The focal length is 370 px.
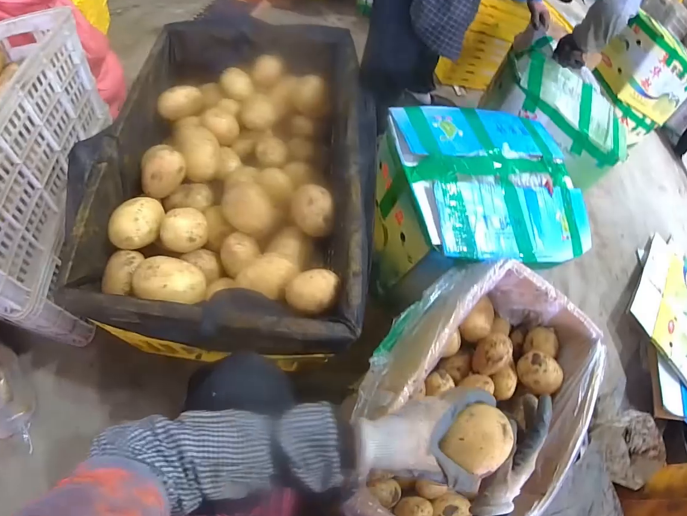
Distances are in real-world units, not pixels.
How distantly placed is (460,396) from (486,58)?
1219mm

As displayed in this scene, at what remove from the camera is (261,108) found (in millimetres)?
639

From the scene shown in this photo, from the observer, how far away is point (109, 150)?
45.5 cm

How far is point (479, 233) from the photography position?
620mm

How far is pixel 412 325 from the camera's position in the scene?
0.576 m

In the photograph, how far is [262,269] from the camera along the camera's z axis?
466 mm

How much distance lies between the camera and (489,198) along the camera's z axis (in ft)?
2.146

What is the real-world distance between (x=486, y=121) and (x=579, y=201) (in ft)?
0.925

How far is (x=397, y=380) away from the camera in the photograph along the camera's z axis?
1.700 ft

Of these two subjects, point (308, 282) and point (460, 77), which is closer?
point (308, 282)

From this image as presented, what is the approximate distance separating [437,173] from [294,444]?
1.706 feet

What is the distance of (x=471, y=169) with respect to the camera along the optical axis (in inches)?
26.39

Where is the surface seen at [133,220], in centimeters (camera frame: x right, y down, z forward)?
(-30.0, -5.6, 47.1)

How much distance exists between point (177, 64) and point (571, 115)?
1.006 m

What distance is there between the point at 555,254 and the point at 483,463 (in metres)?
0.489

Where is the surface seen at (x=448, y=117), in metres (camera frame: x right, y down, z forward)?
(0.232, -0.295, 0.732)

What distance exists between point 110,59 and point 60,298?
889 mm

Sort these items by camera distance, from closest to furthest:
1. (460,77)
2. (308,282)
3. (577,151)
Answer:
1. (308,282)
2. (577,151)
3. (460,77)

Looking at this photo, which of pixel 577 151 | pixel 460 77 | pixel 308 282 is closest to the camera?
pixel 308 282

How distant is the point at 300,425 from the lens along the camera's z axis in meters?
0.304

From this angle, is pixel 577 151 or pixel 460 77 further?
pixel 460 77

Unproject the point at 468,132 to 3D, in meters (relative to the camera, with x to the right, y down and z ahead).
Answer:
(0.271, -0.258, 0.719)
